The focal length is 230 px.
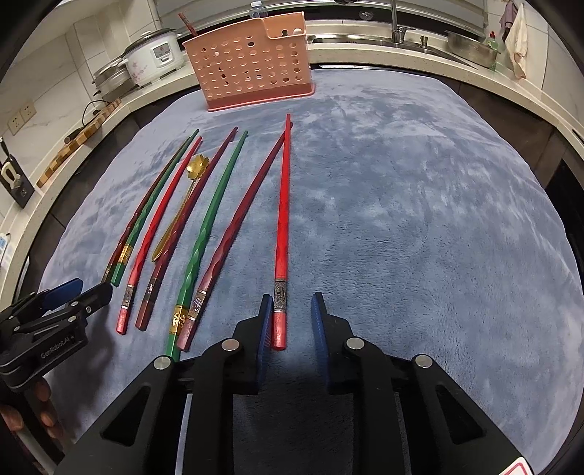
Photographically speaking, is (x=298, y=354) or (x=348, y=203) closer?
(x=298, y=354)

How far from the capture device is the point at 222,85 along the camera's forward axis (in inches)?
11.03

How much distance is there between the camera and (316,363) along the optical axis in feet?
0.34

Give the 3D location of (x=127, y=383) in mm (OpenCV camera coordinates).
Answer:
(-114, 96, 102)

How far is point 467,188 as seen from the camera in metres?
0.14

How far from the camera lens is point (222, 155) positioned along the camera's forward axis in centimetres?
21.6

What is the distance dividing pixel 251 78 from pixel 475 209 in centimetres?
33.1

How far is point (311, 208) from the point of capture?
157 mm

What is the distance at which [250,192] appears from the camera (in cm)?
17.0

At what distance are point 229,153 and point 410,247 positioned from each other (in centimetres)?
19.2

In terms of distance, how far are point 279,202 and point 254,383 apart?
12.4cm

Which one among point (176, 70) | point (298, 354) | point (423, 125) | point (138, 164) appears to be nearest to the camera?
point (298, 354)

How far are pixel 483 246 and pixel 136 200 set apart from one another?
323 millimetres

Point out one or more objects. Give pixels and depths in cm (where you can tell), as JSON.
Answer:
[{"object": "faucet", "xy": [398, 35]}, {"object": "pink perforated utensil holder", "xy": [255, 61], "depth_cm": 24.4}, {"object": "steel bowl", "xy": [471, 48]}]

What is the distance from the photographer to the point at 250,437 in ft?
0.27

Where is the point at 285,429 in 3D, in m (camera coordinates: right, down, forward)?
(-0.004, 0.091, 0.085)

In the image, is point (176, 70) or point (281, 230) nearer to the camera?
point (281, 230)

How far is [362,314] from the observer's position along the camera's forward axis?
112 millimetres
